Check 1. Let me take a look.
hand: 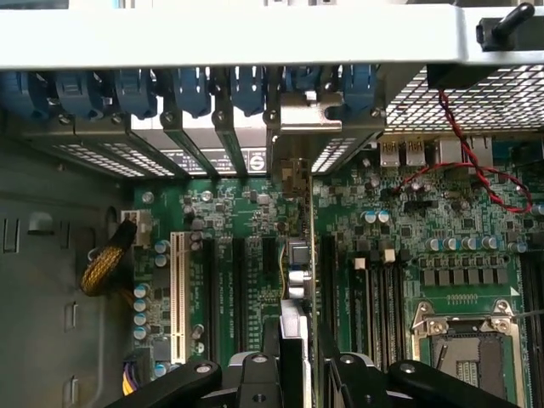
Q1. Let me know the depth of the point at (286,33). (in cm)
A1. 9cm

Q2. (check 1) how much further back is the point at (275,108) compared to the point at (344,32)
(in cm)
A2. 4cm

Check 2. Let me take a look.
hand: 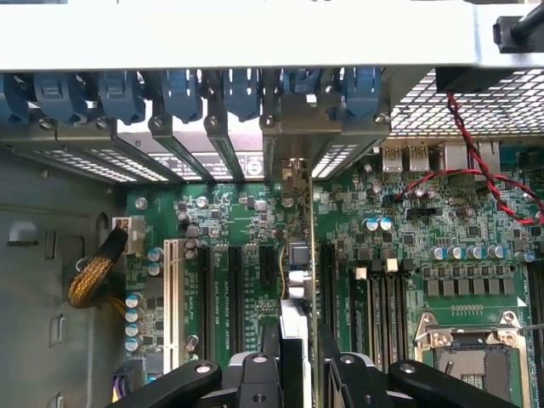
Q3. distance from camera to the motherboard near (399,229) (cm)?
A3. 23cm

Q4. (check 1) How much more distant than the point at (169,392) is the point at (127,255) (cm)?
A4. 15cm

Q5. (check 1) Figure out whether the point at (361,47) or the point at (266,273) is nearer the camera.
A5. The point at (361,47)

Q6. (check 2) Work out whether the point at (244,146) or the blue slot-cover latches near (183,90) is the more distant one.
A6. The point at (244,146)

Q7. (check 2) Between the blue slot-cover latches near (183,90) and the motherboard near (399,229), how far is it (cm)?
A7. 18cm

